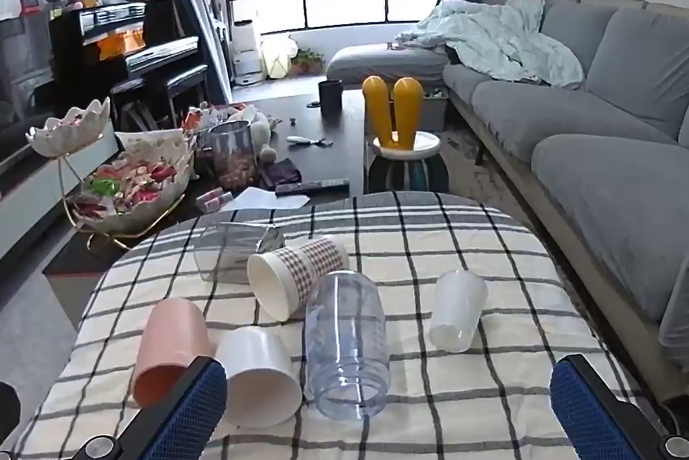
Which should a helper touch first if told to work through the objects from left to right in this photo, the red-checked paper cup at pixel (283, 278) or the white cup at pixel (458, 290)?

the red-checked paper cup

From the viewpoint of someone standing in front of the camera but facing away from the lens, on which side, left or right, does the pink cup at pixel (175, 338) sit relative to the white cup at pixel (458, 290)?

left

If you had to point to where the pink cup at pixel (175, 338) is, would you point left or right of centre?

left

